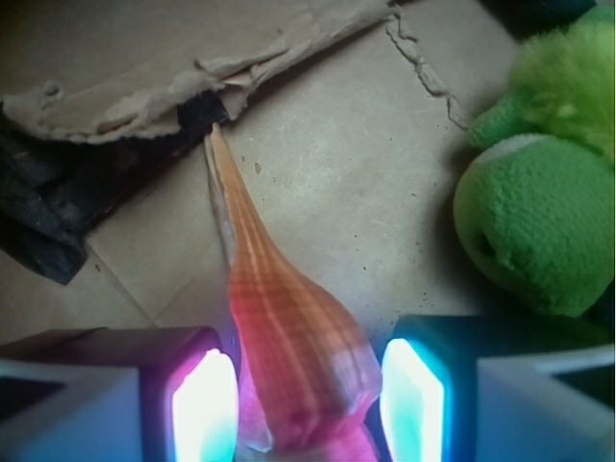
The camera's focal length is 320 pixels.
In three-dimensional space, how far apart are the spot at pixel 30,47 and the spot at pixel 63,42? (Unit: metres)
Best guess: 0.012 m.
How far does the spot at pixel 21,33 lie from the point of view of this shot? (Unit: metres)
0.093 m, roughly.
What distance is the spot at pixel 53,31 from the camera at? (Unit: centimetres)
Somewhere near 9.5 cm.
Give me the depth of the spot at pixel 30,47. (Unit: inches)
About 3.7 in.
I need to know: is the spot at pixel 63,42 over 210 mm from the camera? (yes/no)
No.
